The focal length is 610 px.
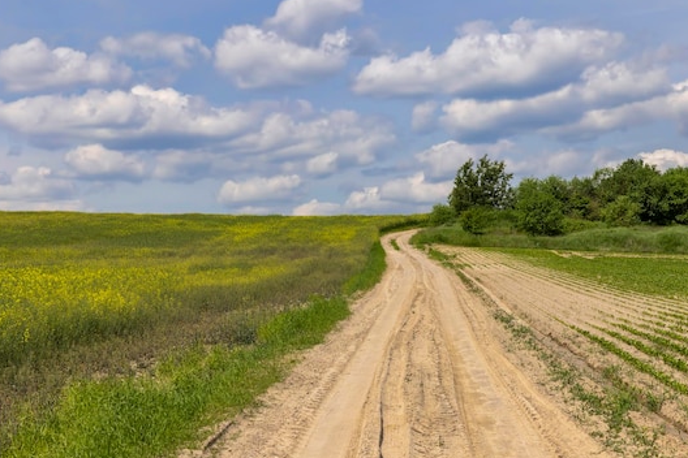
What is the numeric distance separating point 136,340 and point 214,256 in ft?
72.0

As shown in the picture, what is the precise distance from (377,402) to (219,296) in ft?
37.1

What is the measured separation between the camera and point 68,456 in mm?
6945

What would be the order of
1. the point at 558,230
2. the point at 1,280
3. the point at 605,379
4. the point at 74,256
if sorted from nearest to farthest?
the point at 605,379, the point at 1,280, the point at 74,256, the point at 558,230

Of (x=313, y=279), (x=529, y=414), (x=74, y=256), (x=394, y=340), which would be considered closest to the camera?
(x=529, y=414)

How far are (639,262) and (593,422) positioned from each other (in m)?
41.7

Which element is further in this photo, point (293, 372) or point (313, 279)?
point (313, 279)

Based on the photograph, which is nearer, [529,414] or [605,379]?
[529,414]

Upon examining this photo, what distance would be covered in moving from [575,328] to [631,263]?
31327mm

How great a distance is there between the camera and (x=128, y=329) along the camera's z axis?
14929 millimetres

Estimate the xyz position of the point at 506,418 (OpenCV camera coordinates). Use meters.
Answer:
(2.31, 2.70, 8.73)

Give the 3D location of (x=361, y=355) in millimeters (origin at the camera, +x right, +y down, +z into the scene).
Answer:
(387, 2763, 13393)

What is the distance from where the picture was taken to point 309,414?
9.17m

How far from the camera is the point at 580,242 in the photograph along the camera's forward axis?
218ft

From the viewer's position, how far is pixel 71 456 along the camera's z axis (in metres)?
6.95

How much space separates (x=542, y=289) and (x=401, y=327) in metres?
12.1

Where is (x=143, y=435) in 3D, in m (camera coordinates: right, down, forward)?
(-2.53, 2.61, 7.89)

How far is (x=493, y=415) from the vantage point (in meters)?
8.88

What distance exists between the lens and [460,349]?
45.5 feet

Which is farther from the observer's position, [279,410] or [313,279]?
[313,279]

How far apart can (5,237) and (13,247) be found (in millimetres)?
10325

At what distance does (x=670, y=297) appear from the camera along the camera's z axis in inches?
935

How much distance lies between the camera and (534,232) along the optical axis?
7528 centimetres
